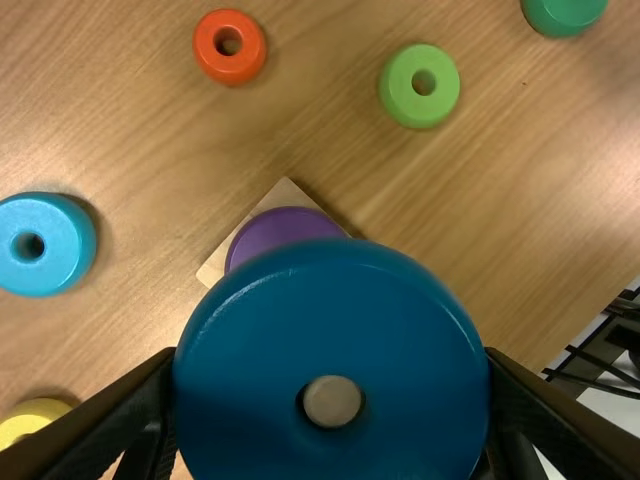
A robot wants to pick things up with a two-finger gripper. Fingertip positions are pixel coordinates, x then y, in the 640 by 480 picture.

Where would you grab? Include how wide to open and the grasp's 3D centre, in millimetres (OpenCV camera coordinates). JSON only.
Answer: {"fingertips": [[381, 46], [446, 134]], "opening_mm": 74, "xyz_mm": [62, -100, 266]}

